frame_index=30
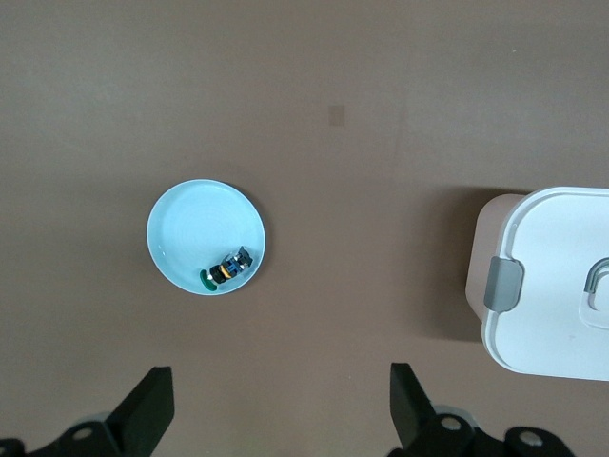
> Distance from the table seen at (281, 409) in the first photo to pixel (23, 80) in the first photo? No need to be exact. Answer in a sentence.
A straight line from pixel (23, 80) in the first photo to the table seen at (281, 409) in the first photo would be 0.67 m long.
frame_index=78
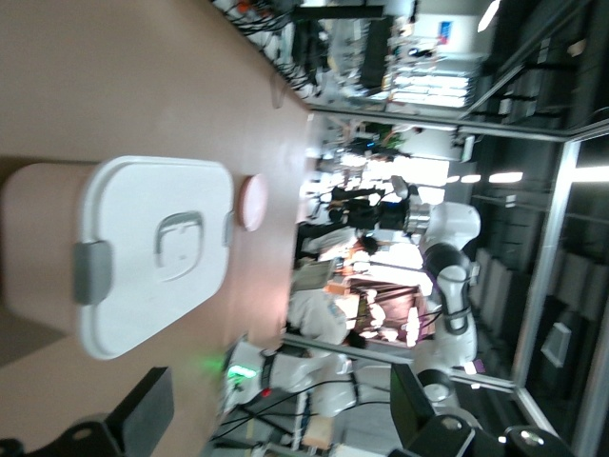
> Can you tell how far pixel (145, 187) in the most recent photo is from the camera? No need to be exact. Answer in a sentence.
Pixel (145, 187) in the most recent photo sits 0.42 m from the camera.
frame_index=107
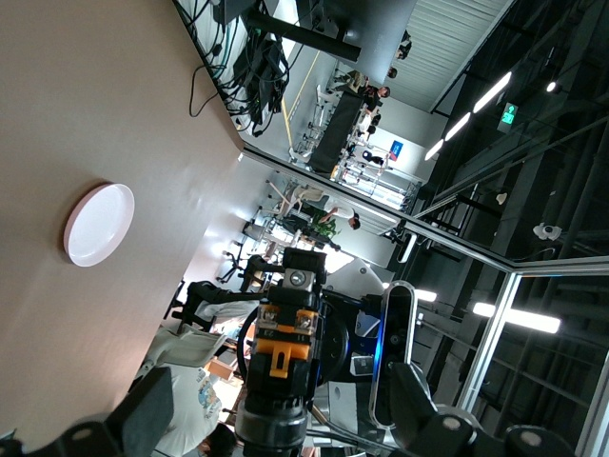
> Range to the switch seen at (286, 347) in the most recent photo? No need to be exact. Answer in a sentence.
The estimated depth of the switch seen at (286, 347) in the most recent photo from the camera is 0.28 m.
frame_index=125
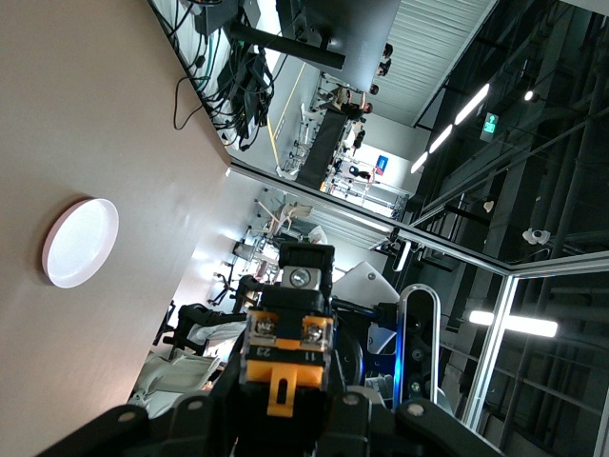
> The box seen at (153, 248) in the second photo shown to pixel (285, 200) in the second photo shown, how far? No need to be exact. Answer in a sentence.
distance from the box seen at (153, 248) in the second photo shown to pixel (285, 200) in the second photo shown is roughly 1.16 m
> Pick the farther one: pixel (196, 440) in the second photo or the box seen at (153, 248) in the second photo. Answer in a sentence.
Of pixel (196, 440) in the second photo and the box seen at (153, 248) in the second photo, the more remote from the camera is pixel (196, 440) in the second photo.
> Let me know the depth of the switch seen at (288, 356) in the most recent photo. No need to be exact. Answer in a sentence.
The depth of the switch seen at (288, 356) in the most recent photo is 0.12 m.
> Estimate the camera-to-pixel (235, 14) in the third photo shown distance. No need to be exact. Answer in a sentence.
From the lens, pixel (235, 14) in the third photo shown is about 0.88 m away.
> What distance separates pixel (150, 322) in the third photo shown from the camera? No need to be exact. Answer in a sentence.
The estimated depth of pixel (150, 322) in the third photo shown from the camera is 1.27 m.
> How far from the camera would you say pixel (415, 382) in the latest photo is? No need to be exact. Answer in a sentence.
In camera coordinates, pixel (415, 382) in the latest photo has a depth of 0.27 m.
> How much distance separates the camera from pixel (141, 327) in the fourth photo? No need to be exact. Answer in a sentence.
The z-distance from the camera to pixel (141, 327) in the fourth photo is 1.15 m.
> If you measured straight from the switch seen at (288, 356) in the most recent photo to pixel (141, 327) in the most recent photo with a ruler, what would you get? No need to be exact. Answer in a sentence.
Measured in 3D, the distance from the switch seen at (288, 356) in the most recent photo to pixel (141, 327) in the most recent photo is 1.18 m.
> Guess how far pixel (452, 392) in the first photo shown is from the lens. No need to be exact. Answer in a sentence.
From where the picture was taken, pixel (452, 392) in the first photo shown is about 0.63 m away.
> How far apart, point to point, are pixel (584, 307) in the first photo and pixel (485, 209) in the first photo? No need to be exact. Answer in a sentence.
A string stretched from pixel (584, 307) in the first photo to pixel (485, 209) in the first photo would measure 0.17 m.
